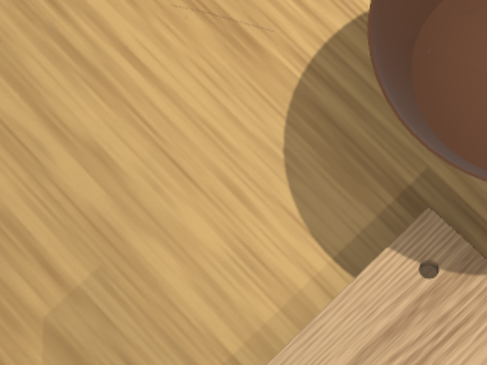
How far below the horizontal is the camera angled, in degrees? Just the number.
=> 68
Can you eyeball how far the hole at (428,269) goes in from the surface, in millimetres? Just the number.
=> 7
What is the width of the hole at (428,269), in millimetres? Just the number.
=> 8
